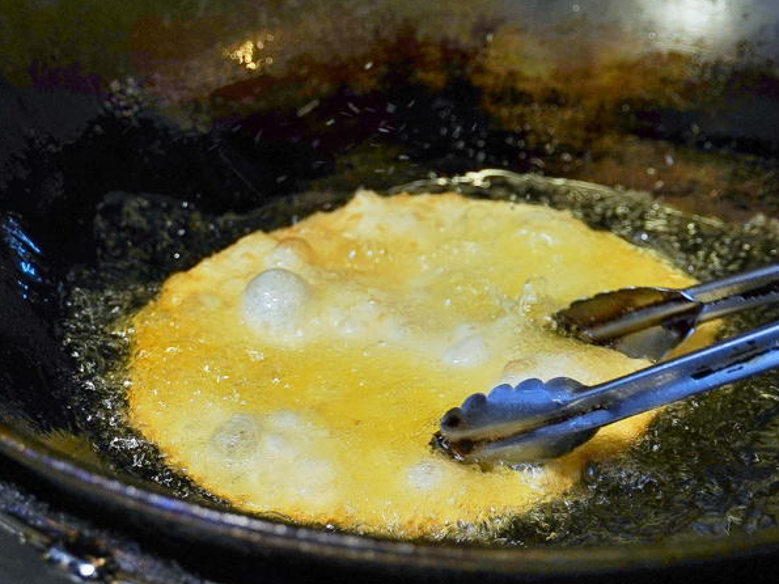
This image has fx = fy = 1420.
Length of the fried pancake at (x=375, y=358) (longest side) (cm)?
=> 19.0 cm
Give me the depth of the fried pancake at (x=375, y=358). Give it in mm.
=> 470 mm
